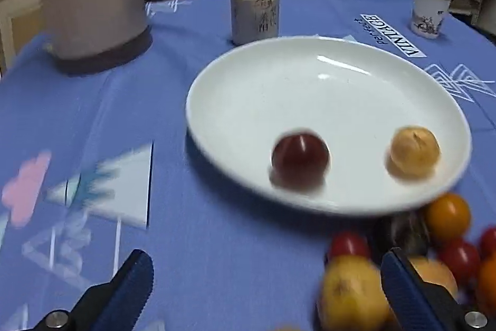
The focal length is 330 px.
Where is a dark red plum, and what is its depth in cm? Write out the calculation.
Pixel: (299, 158)
Edges: (271, 160), (328, 162)
Size in the image = √((328 − 271)² + (162 − 160)²) = 57 px
Actual size ≈ 4.0 cm
Distance = focal length × actual size ÷ size in the image = 330 × 4.0 ÷ 57 = 23.2 cm
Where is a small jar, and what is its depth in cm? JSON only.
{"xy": [255, 10], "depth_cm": 37.7}
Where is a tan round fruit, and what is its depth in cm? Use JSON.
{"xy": [415, 150], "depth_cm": 23.0}
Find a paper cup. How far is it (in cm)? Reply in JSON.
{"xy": [430, 10], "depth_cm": 45.4}
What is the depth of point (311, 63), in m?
0.364
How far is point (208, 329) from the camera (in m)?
0.172
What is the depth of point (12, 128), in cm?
30.3
